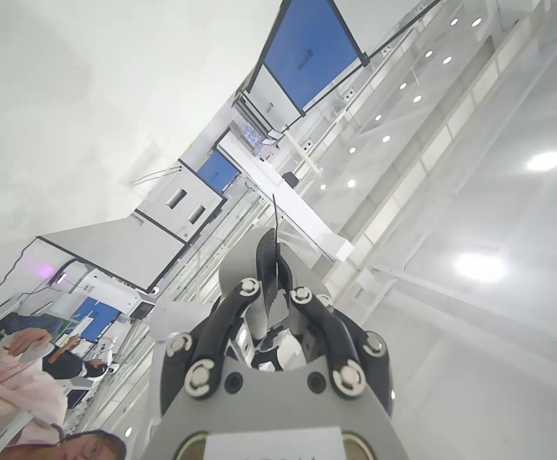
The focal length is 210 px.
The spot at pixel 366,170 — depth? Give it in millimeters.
4701 millimeters.
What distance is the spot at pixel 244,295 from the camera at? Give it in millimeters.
90 millimeters.
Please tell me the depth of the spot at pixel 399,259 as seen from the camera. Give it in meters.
3.889 meters.
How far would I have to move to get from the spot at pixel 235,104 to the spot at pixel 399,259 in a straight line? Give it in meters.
4.149 meters.
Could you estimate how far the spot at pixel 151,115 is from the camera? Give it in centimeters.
28.4 centimeters.
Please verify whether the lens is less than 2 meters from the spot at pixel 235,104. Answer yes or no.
No.
